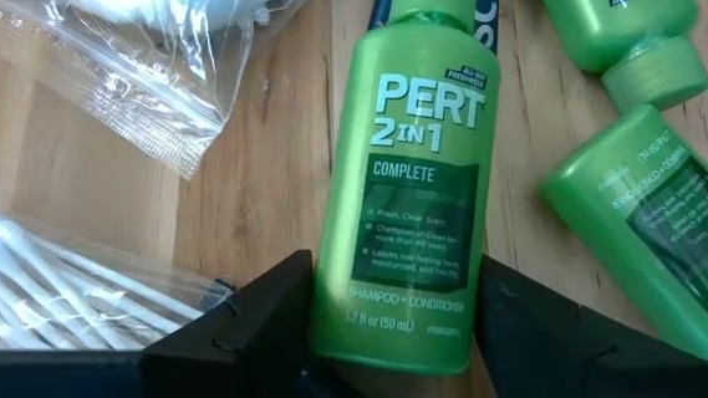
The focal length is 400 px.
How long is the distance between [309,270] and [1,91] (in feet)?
0.31

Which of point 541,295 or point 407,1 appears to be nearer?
point 541,295

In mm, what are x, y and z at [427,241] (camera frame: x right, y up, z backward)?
(15, -9, -84)

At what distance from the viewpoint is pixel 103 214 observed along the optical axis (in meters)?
0.10

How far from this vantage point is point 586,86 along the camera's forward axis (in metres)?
0.12

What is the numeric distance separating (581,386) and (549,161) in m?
0.07

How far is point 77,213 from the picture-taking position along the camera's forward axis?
0.10 m

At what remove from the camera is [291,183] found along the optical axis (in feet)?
0.35

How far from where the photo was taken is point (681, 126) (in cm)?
12.7

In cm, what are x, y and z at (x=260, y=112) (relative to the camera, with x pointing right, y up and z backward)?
(-2.6, 2.4, -11.2)

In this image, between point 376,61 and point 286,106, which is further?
point 286,106

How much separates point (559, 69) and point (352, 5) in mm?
67

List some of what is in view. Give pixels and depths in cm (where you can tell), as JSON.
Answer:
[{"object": "clear zip bag", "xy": [138, 66]}, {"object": "green bottle", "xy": [412, 178], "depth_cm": 8.6}]

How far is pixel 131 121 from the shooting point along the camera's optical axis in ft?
0.35

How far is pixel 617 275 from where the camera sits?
0.10 m

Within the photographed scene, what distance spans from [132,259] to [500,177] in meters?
0.10

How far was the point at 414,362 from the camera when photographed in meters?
0.08
